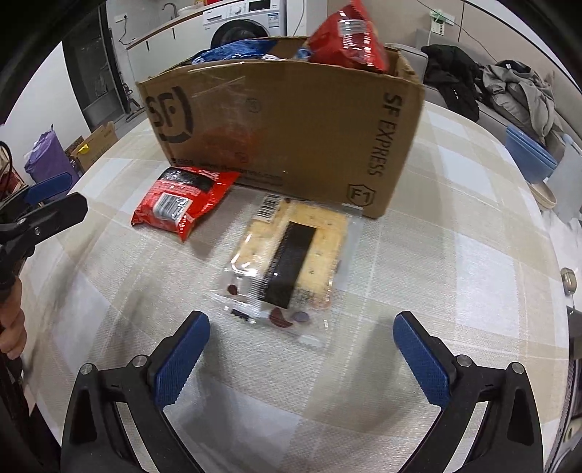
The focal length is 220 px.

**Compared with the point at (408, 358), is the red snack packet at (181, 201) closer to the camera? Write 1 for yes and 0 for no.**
0

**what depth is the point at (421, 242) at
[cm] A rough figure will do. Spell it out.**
Fourteen centimetres

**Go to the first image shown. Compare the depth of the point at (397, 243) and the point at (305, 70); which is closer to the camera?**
The point at (305, 70)

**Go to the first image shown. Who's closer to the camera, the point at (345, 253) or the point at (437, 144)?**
The point at (345, 253)

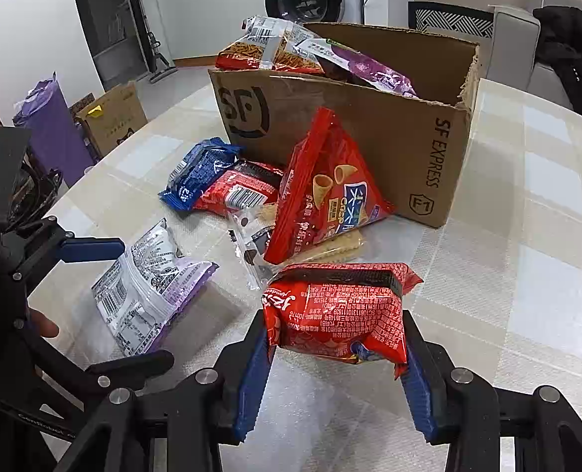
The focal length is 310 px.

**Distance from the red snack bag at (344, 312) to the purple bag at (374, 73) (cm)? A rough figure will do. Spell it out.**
Fourteen centimetres

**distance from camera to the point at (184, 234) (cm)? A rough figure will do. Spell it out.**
Twenty-four centimetres

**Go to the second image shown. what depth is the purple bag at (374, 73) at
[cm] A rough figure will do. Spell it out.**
Sixteen centimetres

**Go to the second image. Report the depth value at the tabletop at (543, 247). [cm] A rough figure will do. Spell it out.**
Eighteen centimetres

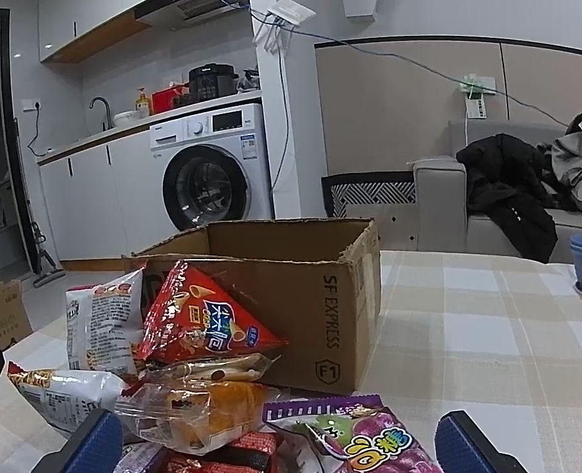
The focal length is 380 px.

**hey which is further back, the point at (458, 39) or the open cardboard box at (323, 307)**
The point at (458, 39)

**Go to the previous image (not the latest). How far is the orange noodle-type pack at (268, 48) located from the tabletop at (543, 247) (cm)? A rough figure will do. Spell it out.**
Twenty-six centimetres

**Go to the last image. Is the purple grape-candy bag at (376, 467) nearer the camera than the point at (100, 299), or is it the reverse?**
The purple grape-candy bag at (376, 467)

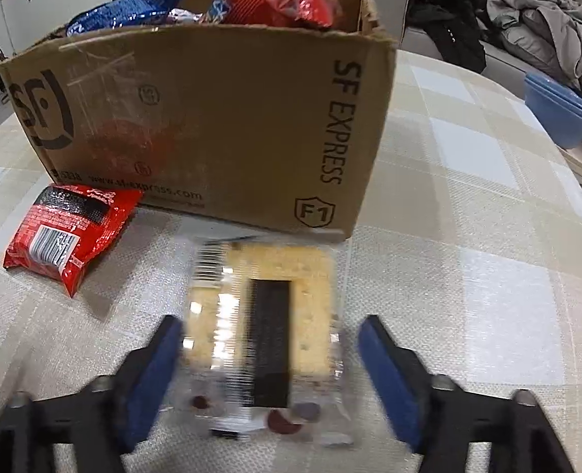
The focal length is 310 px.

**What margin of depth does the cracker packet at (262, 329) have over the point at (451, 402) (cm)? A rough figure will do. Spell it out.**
Five centimetres

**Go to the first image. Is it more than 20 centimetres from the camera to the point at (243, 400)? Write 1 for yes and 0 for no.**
0

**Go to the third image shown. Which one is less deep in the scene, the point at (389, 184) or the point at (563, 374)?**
The point at (563, 374)

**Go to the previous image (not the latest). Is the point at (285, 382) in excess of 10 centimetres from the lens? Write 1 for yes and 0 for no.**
1

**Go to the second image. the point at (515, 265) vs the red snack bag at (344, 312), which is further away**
The point at (515, 265)

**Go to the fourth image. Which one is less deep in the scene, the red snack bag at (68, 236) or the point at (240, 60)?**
The point at (240, 60)

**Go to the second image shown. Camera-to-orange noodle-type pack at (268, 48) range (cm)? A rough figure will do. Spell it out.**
Twenty centimetres

